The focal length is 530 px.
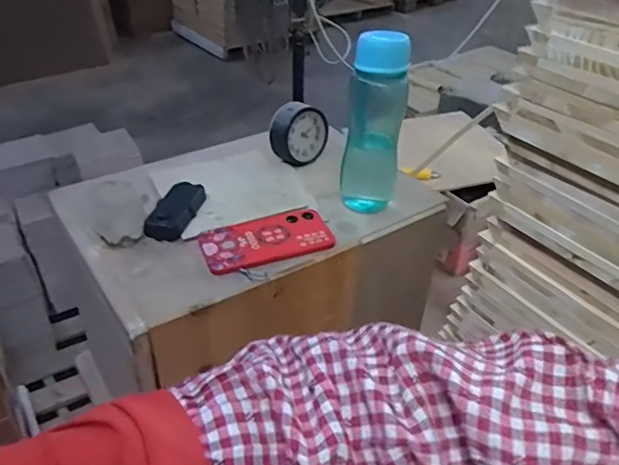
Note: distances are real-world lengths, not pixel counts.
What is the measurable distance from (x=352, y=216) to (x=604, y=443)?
22.37 inches

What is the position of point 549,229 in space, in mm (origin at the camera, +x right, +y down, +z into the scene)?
(226, -3, 501)

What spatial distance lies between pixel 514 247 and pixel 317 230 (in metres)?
0.26

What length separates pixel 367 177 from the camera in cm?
76.0

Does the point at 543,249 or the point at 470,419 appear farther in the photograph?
the point at 543,249

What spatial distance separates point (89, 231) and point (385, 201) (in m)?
0.41

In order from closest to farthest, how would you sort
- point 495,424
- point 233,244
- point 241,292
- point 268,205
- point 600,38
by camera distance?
point 495,424 < point 600,38 < point 241,292 < point 233,244 < point 268,205

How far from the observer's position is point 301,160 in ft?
2.84

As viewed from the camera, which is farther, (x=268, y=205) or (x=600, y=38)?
(x=268, y=205)

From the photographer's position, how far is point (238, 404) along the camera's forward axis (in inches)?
9.35

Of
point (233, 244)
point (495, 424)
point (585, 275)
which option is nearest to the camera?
point (495, 424)

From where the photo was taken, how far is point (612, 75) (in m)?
0.40

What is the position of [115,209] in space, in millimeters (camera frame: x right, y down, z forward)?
(-253, -31, 697)

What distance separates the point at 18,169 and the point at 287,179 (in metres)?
1.38

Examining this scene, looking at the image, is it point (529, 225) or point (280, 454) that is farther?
point (529, 225)

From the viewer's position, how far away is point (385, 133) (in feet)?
2.35

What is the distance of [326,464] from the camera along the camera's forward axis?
21.6 cm

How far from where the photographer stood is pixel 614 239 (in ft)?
1.48

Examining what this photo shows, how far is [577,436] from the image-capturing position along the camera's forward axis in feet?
0.68

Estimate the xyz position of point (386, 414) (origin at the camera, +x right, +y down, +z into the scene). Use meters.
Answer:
(0.032, 0.076, 0.222)

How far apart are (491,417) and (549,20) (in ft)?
1.13

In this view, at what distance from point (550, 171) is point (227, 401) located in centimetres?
37.6

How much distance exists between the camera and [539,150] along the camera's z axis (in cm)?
47.3
